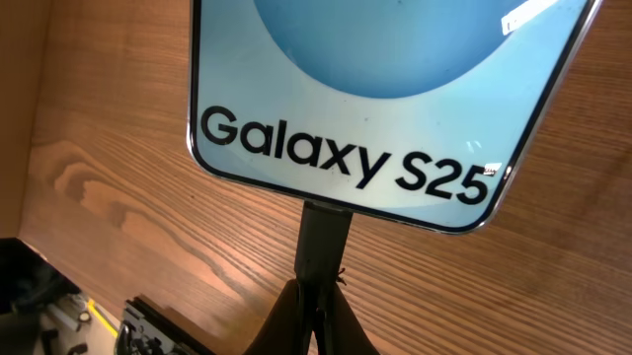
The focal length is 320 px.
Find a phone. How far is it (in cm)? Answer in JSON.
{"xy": [369, 102], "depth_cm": 5.7}
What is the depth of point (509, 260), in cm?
26.6
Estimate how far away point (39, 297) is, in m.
1.806
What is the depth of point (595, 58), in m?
0.241
